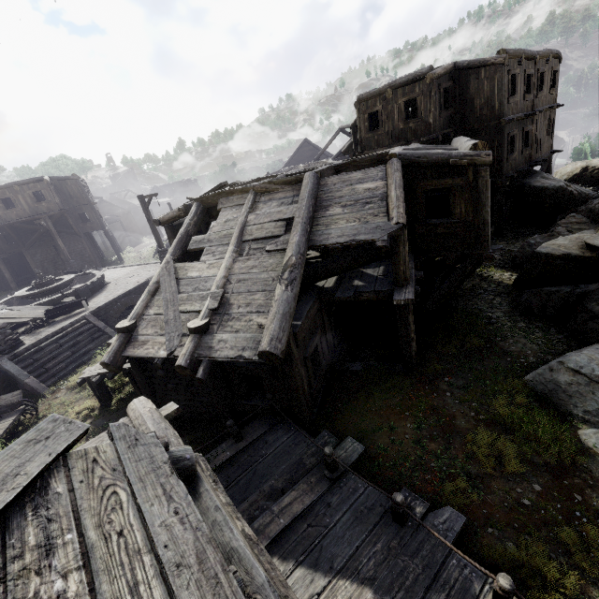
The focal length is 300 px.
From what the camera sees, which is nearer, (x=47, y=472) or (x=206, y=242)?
(x=47, y=472)

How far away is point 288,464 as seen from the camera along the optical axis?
674cm

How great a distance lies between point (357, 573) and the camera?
15.3ft

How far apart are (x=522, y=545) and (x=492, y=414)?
113 inches

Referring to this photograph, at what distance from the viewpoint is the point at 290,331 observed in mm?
6707

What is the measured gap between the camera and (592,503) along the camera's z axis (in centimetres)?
515

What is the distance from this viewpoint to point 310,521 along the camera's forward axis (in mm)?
5441

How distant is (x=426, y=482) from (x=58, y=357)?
15.0m

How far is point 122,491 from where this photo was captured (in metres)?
2.51

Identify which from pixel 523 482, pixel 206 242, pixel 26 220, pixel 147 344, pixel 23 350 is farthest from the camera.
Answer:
pixel 26 220

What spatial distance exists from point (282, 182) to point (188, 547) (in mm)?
9356

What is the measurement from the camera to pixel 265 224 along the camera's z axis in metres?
8.85

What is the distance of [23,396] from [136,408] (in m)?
11.2

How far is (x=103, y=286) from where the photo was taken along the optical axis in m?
19.4

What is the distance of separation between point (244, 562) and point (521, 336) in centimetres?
1005

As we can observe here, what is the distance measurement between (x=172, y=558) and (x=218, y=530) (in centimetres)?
61

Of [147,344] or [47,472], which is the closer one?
[47,472]

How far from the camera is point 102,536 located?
2.17m

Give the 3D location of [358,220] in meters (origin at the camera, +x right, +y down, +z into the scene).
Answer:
(1.53, -2.03, 7.70)

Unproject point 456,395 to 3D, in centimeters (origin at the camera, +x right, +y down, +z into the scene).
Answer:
(407, 249, 778)

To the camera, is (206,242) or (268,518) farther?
(206,242)

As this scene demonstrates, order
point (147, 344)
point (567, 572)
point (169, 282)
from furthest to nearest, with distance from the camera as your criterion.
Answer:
point (169, 282)
point (147, 344)
point (567, 572)

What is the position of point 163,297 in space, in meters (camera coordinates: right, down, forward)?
(-3.81, -0.07, 8.38)
